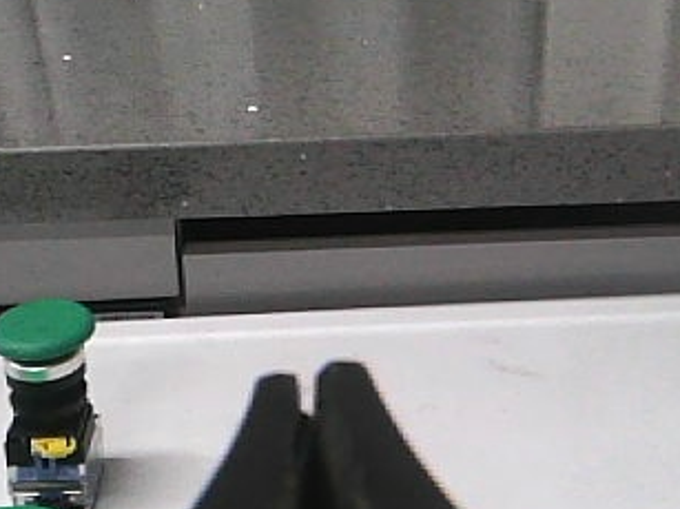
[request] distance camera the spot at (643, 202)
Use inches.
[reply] 22.0
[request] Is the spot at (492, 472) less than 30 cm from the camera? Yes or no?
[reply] No.
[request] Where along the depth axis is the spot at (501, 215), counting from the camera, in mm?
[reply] 560
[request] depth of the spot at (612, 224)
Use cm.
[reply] 57.0
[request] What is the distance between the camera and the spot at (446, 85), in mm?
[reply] 601
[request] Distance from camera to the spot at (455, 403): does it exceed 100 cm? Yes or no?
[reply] No.
